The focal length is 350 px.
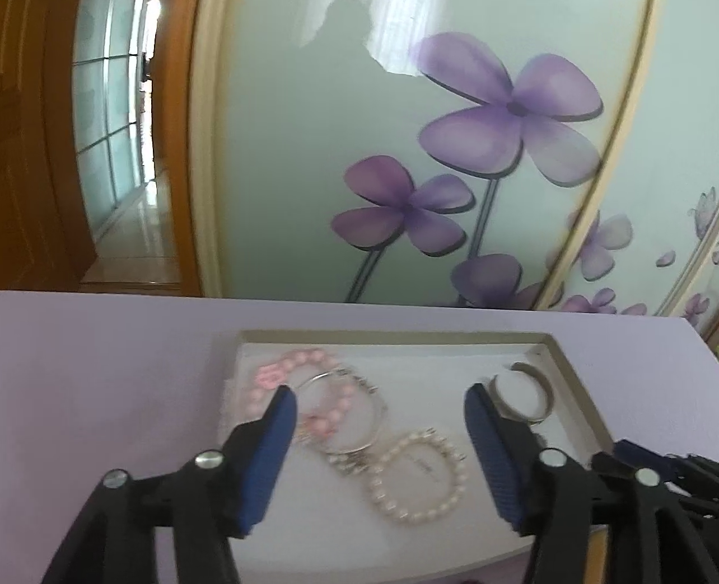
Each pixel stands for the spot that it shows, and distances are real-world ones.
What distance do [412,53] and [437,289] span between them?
20.34 inches

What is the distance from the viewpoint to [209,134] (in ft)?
1.637

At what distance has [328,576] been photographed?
14.7cm

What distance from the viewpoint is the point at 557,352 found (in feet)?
0.981

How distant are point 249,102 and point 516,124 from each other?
0.479 m

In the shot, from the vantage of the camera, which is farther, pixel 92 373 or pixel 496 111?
pixel 496 111

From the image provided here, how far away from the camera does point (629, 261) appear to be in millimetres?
850

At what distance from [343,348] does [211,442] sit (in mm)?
131

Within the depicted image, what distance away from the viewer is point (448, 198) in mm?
642

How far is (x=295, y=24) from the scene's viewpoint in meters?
0.411

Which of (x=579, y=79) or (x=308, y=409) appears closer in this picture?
(x=308, y=409)

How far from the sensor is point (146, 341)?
0.264m

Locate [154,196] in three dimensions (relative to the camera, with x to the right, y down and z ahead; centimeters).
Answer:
(-157.4, -74.4, 222.0)

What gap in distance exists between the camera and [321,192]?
61.0cm

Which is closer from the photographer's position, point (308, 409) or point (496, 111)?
point (308, 409)

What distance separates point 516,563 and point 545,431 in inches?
4.86

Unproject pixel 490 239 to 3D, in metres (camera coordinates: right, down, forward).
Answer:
(0.285, -0.117, 0.711)
